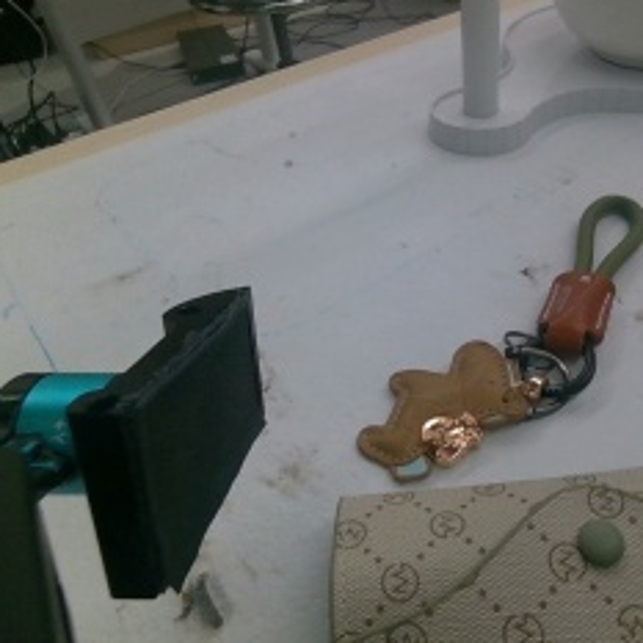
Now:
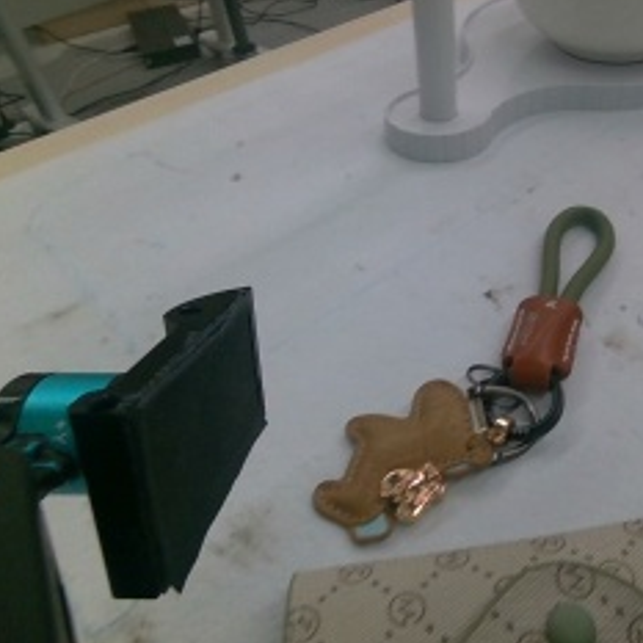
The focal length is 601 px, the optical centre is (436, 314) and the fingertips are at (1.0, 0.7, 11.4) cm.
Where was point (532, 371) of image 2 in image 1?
[566, 336]
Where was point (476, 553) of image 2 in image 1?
[511, 485]
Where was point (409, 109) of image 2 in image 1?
[453, 105]
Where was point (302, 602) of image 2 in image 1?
[350, 517]
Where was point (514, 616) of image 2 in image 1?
[548, 529]
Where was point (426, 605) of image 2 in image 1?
[465, 522]
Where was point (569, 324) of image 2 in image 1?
[603, 297]
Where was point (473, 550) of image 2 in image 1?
[508, 483]
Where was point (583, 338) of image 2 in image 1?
[615, 311]
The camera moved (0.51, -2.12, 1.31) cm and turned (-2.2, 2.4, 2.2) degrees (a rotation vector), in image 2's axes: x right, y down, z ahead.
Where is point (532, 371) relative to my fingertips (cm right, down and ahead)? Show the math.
Same point in image 1: (566, 336)
Lens distortion: small
Corrected for the turn = (566, 336) rotated by (2.2, -2.4, -2.2) degrees = (540, 308)
Shift in y = 308 − 371 = -63 px
Pixels from centre = 308 − 314 = -6 px
Depth = (focal length × move down − pixels from centre × move ahead) / shift = (601 × (-2.12) − (-6) × 1.31) / (-63) = (-1274.12 − (-7.86)) / (-63) = -1266.26 / (-63) = 20.1 cm
Right of the camera = (x − centre x) × depth / focal length = (532 − 436) × 20.1 / 601 = 3.2 cm
Down from the camera = (y − centre y) × depth / focal length = (371 − 314) × 20.1 / 601 = 1.9 cm
From the fingertips = (right, down, depth) − fingertips = (3.2, 1.9, 20.1) − (1.0, 0.7, 11.4) = (2.2, 1.2, 8.7) cm
Is that point where the fingertips would close? no
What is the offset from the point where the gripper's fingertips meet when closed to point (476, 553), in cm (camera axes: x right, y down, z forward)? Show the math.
Same point in image 1: (511, 485)
Lens distortion: small
Corrected for the turn = (511, 485) rotated by (2.2, -2.4, -2.2) degrees = (491, 457)
Shift in y = 457 − 553 = -96 px
Pixels from centre = 457 − 314 = 143 px
Depth = (focal length × move down − pixels from centre × move ahead) / shift = (601 × (-2.12) − 143 × 1.31) / (-96) = (-1274.12 − 187.33) / (-96) = -1461.45 / (-96) = 15.2 cm
Right of the camera = (x − centre x) × depth / focal length = (476 − 436) × 15.2 / 601 = 1.0 cm
Down from the camera = (y − centre y) × depth / focal length = (553 − 314) × 15.2 / 601 = 6.0 cm
From the fingertips = (right, down, depth) − fingertips = (1.0, 6.0, 15.2) − (1.0, 0.7, 11.4) = (0.0, 5.3, 3.8) cm
Is that point where the fingertips would close? no
